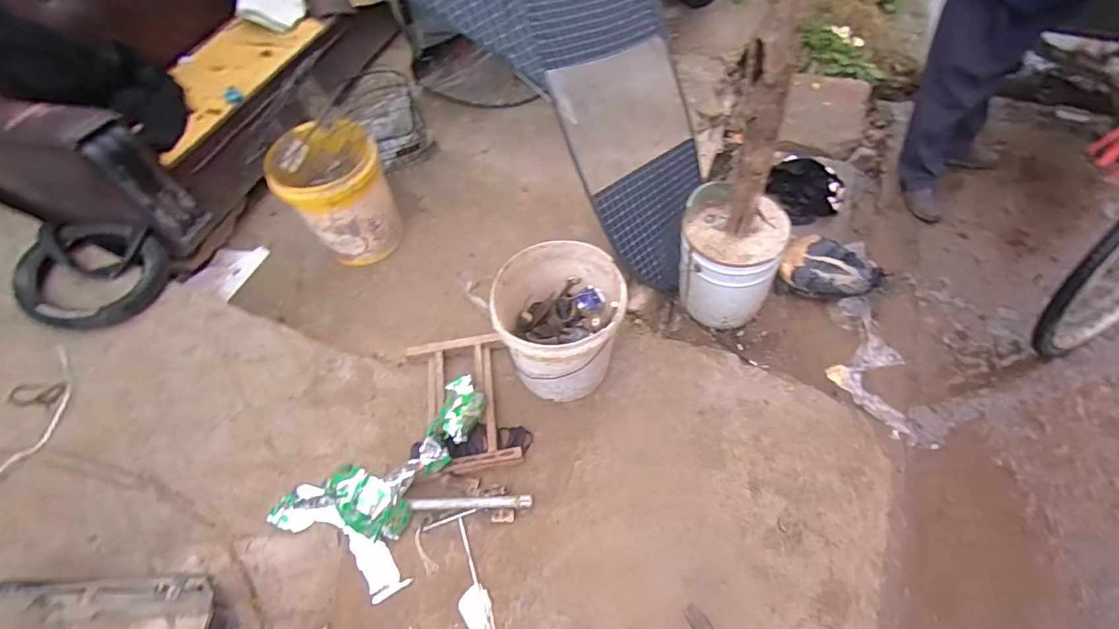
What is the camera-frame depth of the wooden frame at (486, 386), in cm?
133.9
